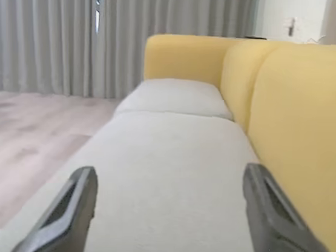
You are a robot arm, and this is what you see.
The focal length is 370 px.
Prompt: Going by depth from the camera, is the point at x=247, y=115 the nearer one relative to the point at x=181, y=249?
Response: no

Prompt: am i right that the point at x=181, y=234 is further from camera than the point at x=1, y=182
Response: no

Prompt: How far off is the point at x=18, y=146 from whoever took this picture?
Response: 2.10m

Prompt: Let me check the distance from the point at x=181, y=249 to the point at x=116, y=125.
Response: 0.77m

Prompt: If I'm looking through this camera, how far away is the point at x=252, y=6?
Response: 3.46m

Prompt: Need depth of the point at x=116, y=125 from the camera.
Response: 1.30m

Prompt: The point at x=181, y=234 is how far from the point at x=252, y=6?
Response: 3.22m

